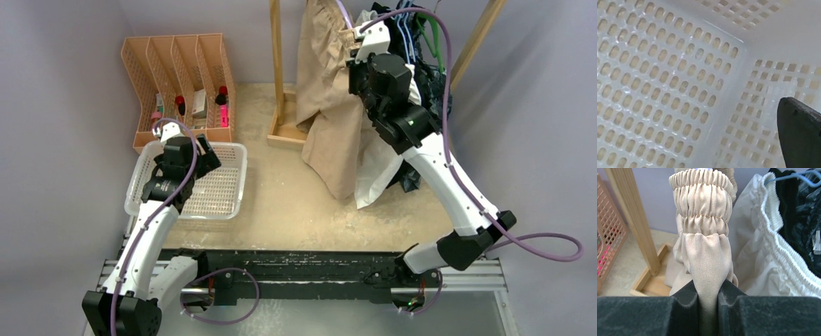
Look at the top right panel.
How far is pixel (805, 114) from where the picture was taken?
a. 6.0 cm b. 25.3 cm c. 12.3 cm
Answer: c
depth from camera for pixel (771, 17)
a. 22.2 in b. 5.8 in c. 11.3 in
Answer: c
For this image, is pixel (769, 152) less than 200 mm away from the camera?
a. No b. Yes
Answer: a
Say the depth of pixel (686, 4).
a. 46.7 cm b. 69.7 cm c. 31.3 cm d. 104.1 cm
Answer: c
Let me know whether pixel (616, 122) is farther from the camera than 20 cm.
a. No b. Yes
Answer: b
